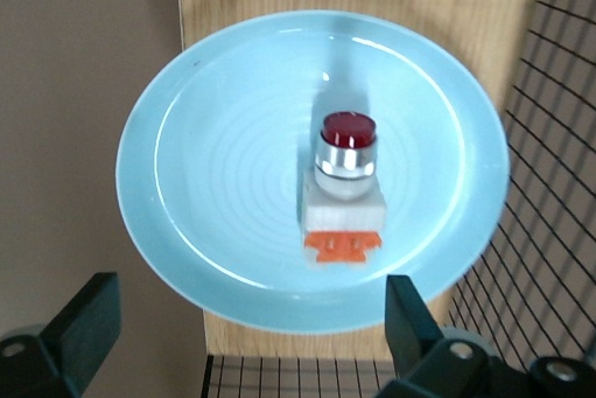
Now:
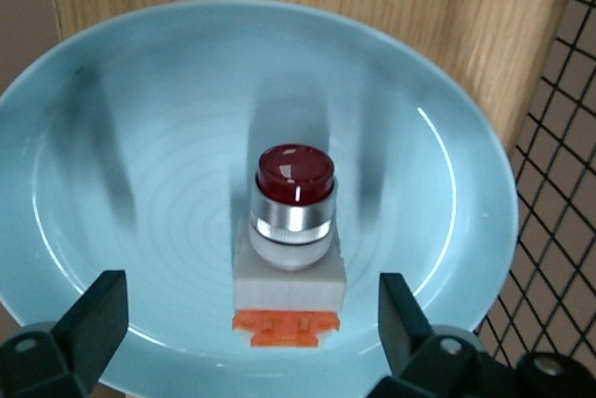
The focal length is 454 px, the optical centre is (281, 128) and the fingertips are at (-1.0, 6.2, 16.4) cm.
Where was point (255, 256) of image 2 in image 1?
[320, 191]
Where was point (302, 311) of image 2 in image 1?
[354, 231]
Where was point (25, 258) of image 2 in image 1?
[146, 204]
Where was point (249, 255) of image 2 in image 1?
[315, 190]
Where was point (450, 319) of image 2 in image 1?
[462, 247]
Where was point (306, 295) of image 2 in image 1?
[357, 219]
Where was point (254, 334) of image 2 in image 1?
[319, 251]
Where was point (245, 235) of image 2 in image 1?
[311, 177]
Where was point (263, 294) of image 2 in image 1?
[326, 219]
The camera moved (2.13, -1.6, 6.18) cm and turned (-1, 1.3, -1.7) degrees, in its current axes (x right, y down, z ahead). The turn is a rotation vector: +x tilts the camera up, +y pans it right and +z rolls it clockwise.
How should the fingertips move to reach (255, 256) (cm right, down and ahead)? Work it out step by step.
Same point in image 1: (320, 191)
Lens distortion: small
Without the rotation = (320, 191) rotated by (1, -1.3, 1.7) degrees = (308, 184)
Disparity in y = 184 - 256 = -72 px
Pixels from centre = 184 - 128 = 56 px
Depth = (focal length * move down - pixels from centre * move ahead) / disparity = (454 * (-1.6) - 56 * 6.18) / (-72) = (-726.4 - 346.08) / (-72) = -1072.48 / (-72) = 14.9 cm
Right of the camera = (x - centre x) * depth / focal length = (255 - 281) * 14.9 / 454 = -0.9 cm
Down from the camera = (y - centre y) * depth / focal length = (256 - 128) * 14.9 / 454 = 4.2 cm
Offset = (right, down, depth) - fingertips = (-0.9, 4.2, 14.9) - (-1.0, 6.2, 16.4) = (0.1, -2.0, -1.5) cm
Between the fingers? no
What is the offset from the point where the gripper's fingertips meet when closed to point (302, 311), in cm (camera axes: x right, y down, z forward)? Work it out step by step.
Same point in image 1: (354, 231)
Lens distortion: small
Without the rotation = (354, 231) rotated by (1, -1.3, 1.7) degrees = (340, 224)
Disparity in y = 224 - 311 = -87 px
Pixels from centre = 224 - 128 = 96 px
Depth = (focal length * move down - pixels from centre * move ahead) / disparity = (454 * (-1.6) - 96 * 6.18) / (-87) = (-726.4 - 593.28) / (-87) = -1319.68 / (-87) = 15.2 cm
Right of the camera = (x - centre x) * depth / focal length = (302 - 281) * 15.2 / 454 = 0.7 cm
Down from the camera = (y - centre y) * depth / focal length = (311 - 128) * 15.2 / 454 = 6.1 cm
Offset = (right, down, depth) - fingertips = (0.7, 6.1, 15.2) - (-1.0, 6.2, 16.4) = (1.7, -0.1, -1.2) cm
Between the fingers? yes
